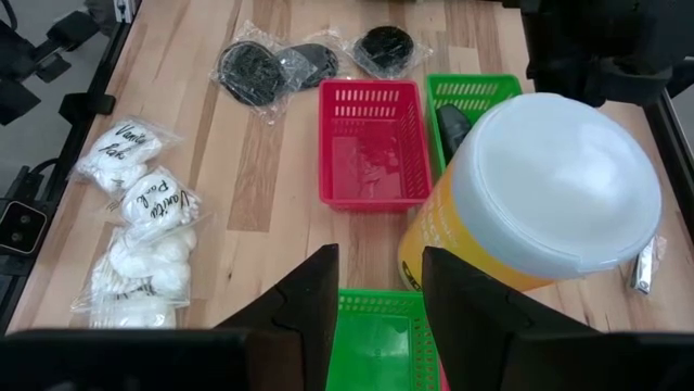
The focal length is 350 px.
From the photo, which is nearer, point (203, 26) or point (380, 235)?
point (380, 235)

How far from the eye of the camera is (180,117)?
0.434 meters

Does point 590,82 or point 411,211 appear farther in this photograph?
point 411,211

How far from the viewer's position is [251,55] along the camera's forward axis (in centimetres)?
45.7

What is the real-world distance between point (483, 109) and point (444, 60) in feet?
0.358

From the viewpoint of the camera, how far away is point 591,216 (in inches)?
7.03

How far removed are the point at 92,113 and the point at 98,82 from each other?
0.050 m

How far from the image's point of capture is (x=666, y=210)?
427 mm

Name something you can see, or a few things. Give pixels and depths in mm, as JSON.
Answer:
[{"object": "green basket", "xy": [378, 342], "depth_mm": 344}, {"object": "yellow cup", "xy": [542, 196], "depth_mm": 181}]

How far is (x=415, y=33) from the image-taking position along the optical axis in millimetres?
520

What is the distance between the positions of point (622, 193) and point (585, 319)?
24.9 centimetres

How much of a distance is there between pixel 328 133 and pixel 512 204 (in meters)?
0.270

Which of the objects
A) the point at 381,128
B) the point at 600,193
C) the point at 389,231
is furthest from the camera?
the point at 381,128

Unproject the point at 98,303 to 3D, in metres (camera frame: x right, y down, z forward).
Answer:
(-0.229, 0.098, 0.320)

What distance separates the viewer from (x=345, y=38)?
50.6 cm

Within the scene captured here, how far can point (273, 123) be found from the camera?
17.28 inches

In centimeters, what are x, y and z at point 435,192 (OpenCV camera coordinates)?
(6.3, -0.3, 25.1)

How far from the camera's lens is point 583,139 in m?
0.193
